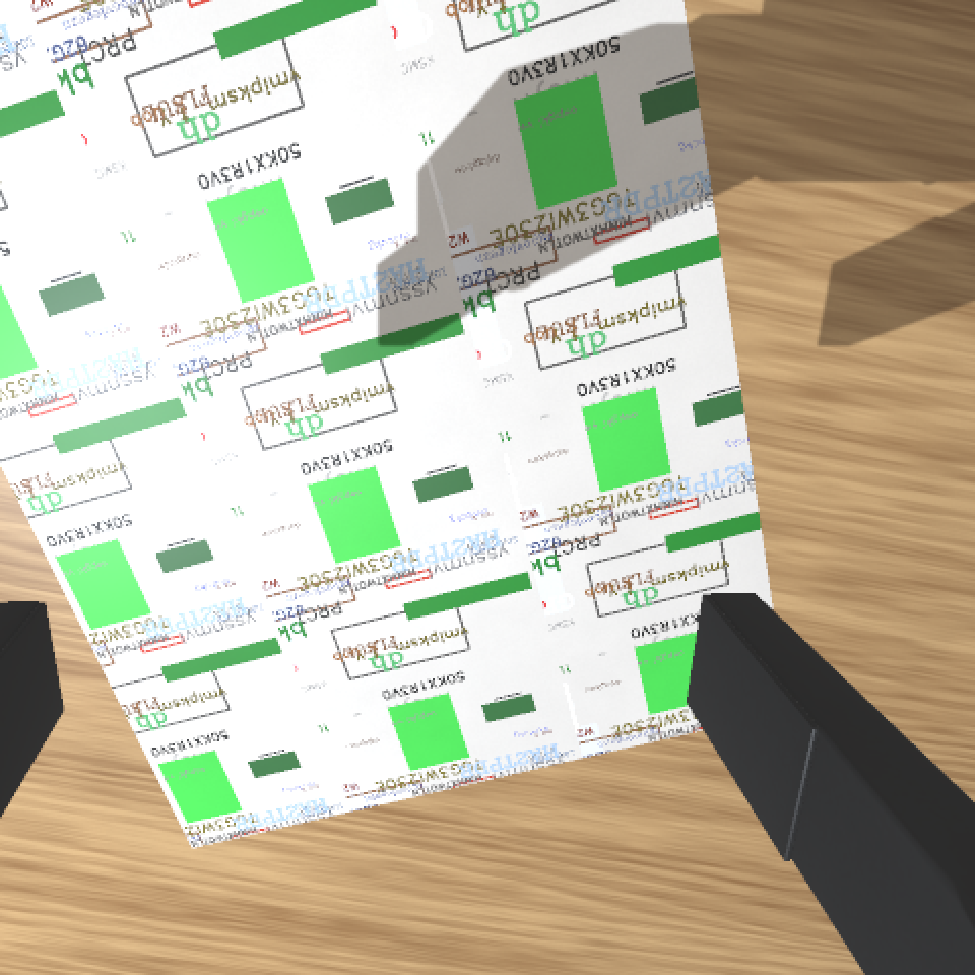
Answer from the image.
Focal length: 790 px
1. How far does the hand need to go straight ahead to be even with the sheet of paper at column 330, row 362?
11.9 centimeters
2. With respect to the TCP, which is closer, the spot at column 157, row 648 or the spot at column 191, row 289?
the spot at column 191, row 289
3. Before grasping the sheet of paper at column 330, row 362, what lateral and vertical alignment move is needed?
left 1.2 centimeters / up 1.9 centimeters
